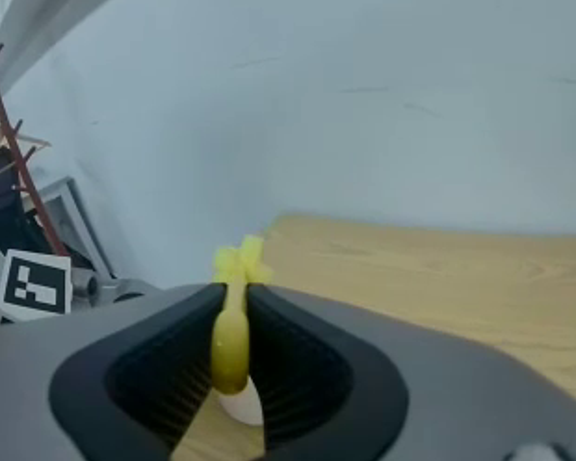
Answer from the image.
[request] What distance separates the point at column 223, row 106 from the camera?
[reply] 50.7 cm
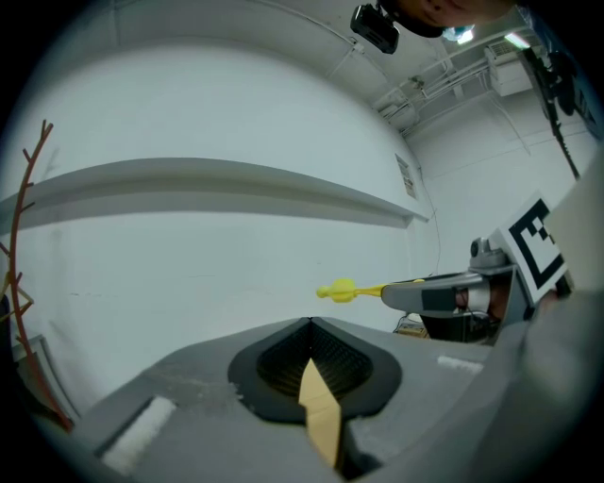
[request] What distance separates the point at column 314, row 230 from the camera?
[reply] 76.7 cm
